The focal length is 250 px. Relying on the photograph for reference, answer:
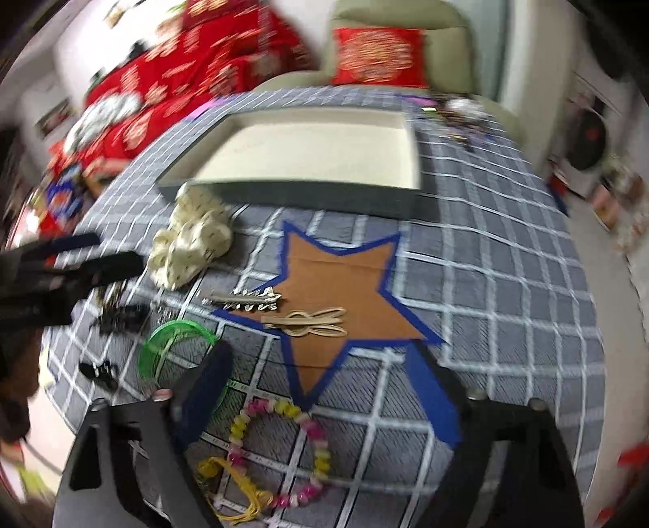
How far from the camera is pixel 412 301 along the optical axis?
6.64 inches

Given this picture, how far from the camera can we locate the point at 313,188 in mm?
205

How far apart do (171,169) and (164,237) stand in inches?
5.04

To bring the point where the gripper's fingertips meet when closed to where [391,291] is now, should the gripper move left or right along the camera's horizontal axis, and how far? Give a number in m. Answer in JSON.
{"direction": "right", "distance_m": 0.052}

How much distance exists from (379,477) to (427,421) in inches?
1.79

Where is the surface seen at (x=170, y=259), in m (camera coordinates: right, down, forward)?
(-0.121, -0.015, 0.179)

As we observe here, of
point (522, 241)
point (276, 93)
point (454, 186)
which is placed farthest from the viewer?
point (276, 93)

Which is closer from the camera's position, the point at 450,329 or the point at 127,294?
the point at 450,329

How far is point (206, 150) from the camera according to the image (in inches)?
12.24

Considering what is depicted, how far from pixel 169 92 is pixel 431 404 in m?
2.17

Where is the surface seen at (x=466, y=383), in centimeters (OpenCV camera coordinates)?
(9.8, 7.0, 13.2)

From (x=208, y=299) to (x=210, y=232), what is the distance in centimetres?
5.3

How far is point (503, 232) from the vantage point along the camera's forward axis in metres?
0.20

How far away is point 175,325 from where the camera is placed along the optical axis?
0.17 metres

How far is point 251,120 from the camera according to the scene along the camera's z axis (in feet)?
1.14

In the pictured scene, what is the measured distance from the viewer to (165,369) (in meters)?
0.15

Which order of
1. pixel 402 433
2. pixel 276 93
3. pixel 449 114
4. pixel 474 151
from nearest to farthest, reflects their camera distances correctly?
pixel 402 433 → pixel 474 151 → pixel 449 114 → pixel 276 93

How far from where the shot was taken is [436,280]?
17.6cm

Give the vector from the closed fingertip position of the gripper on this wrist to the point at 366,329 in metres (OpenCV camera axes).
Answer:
(0.031, -0.002, 0.033)

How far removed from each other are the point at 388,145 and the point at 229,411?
0.33 m

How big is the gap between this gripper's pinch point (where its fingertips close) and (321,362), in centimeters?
2.9

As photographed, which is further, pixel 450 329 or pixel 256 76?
pixel 256 76

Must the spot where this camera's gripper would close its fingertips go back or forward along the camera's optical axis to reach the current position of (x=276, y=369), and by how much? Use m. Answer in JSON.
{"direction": "forward", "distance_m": 0.023}

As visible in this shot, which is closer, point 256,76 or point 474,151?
point 474,151

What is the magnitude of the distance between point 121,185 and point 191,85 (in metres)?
1.53

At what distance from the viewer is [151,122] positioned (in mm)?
983

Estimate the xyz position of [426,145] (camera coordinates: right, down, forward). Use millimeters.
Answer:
(151, -182, 286)
